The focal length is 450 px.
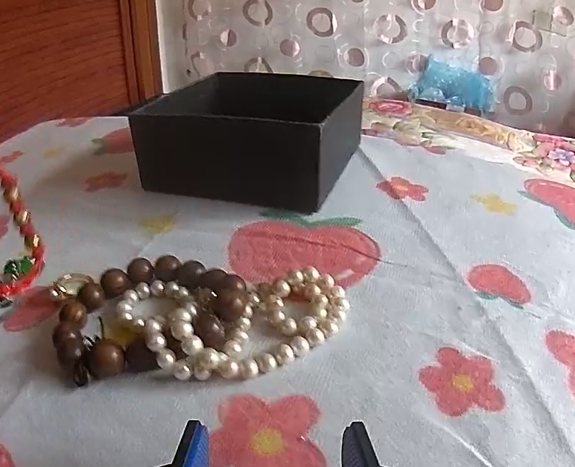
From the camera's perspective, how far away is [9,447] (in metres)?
0.131

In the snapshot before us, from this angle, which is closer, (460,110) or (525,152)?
(525,152)

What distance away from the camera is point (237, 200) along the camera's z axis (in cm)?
28.1

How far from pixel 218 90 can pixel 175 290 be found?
0.761 feet

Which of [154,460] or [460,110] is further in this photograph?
[460,110]

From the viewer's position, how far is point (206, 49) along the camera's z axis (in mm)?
2221

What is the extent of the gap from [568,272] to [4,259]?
33.7cm

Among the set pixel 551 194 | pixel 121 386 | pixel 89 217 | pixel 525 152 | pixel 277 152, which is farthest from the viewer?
pixel 525 152

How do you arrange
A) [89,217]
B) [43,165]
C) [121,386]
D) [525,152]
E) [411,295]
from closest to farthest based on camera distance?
1. [121,386]
2. [411,295]
3. [89,217]
4. [43,165]
5. [525,152]

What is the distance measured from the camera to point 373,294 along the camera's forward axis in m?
0.206

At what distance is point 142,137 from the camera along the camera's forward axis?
0.276m

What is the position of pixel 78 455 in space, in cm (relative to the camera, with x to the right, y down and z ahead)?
(-7.5, 7.5, 13.1)

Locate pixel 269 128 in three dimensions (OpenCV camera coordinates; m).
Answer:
(-0.010, -0.059, 0.246)

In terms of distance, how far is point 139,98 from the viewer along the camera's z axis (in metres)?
1.438

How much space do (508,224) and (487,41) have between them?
1932mm

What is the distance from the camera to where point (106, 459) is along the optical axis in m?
0.131

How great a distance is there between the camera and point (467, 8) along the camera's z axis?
1745 mm

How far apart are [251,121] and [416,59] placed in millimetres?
1970

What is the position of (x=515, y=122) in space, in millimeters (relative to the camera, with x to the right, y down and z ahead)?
(1055, -567, 1873)

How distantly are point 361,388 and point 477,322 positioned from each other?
0.070m

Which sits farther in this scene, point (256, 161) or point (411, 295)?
point (256, 161)

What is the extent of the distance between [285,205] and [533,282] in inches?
5.90

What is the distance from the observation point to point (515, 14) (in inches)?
65.35
